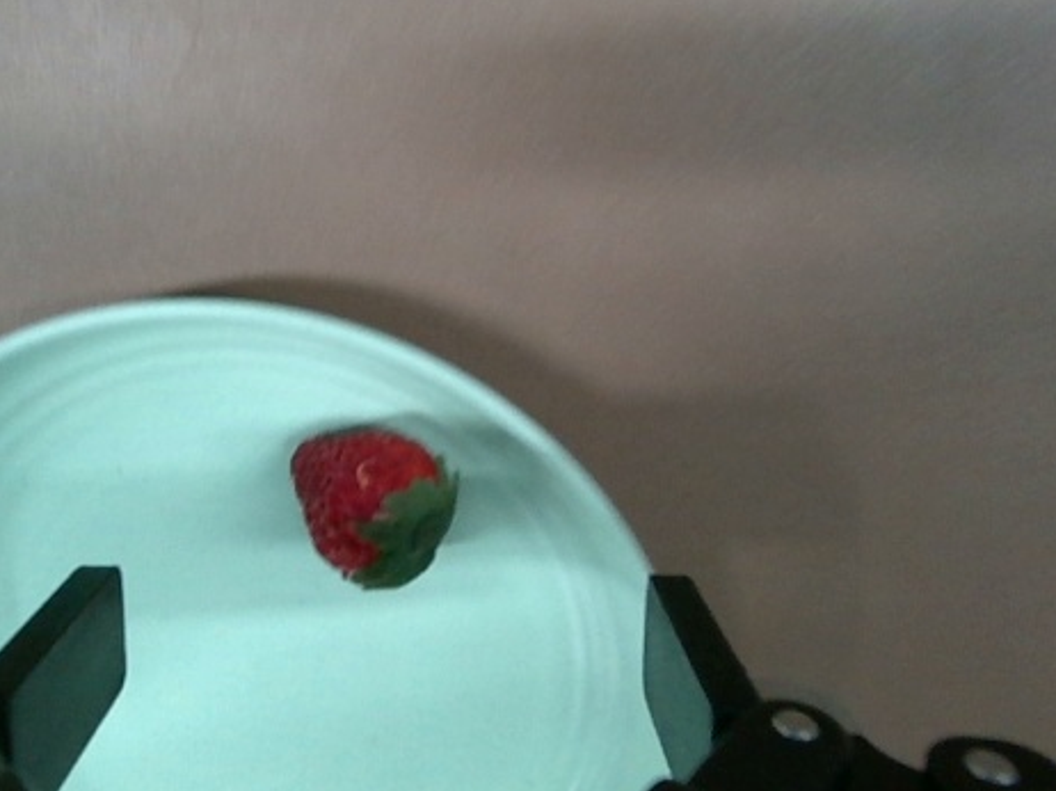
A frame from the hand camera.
**Would tapping the pale mint-green plate seen at (122, 437) from the right move it closer to the middle of the image?**
no

**Reading the photo left to right like a line of English text, do you come to the pale mint-green plate seen at (122, 437) before or after the photo's centre?**
before

